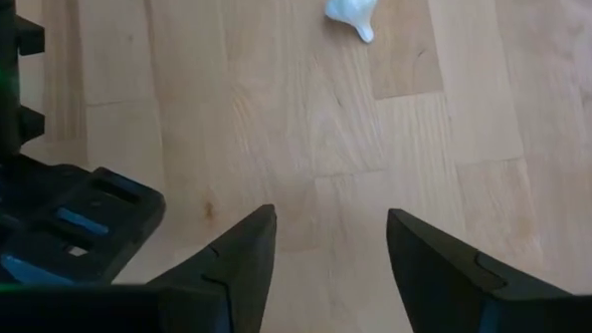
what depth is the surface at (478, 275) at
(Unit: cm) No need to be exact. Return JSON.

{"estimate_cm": 6}

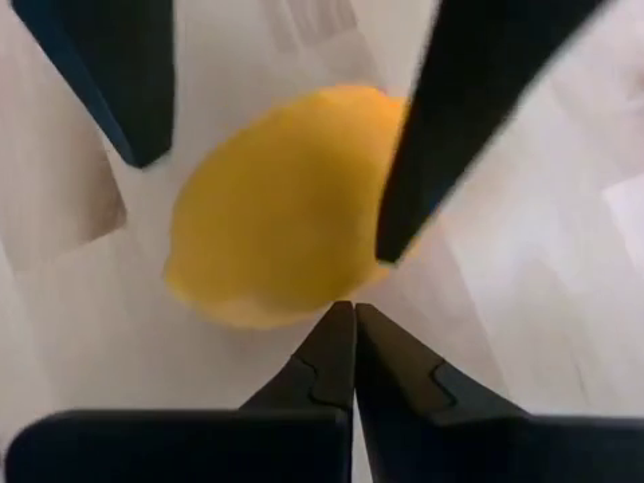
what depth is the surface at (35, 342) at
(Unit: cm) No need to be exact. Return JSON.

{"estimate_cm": 15}

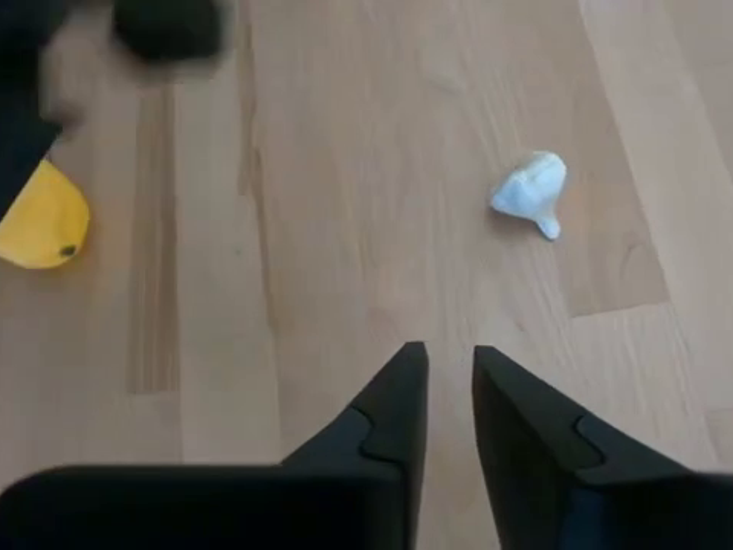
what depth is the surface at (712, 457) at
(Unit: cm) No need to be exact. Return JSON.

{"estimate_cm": 20}

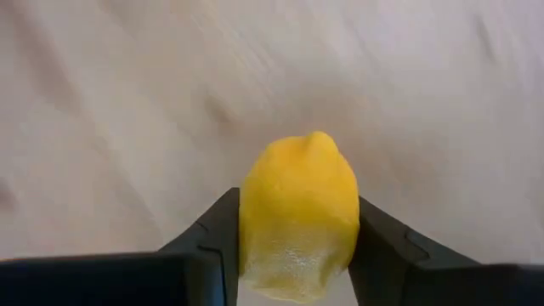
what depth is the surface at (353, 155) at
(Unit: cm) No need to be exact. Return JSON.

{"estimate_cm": 14}

